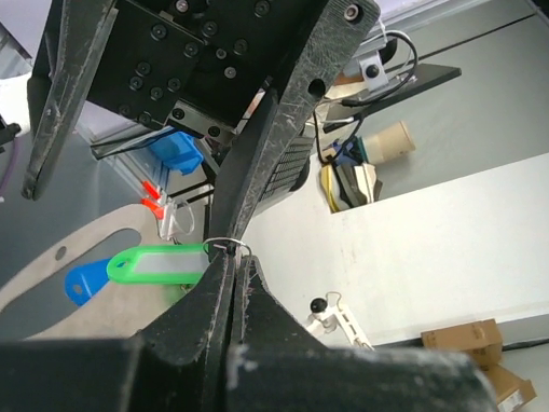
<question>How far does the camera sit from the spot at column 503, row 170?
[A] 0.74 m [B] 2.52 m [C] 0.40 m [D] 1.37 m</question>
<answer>B</answer>
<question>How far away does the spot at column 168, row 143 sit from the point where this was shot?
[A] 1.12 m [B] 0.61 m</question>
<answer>A</answer>
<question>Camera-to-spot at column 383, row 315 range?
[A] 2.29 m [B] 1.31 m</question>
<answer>A</answer>
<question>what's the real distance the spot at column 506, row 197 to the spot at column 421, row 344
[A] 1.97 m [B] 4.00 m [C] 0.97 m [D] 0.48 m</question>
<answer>C</answer>
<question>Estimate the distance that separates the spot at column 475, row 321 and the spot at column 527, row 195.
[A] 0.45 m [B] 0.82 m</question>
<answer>B</answer>
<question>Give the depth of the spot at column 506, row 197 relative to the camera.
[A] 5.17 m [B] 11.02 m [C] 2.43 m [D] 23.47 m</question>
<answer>C</answer>
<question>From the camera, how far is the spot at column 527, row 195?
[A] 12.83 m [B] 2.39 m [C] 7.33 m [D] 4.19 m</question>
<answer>B</answer>
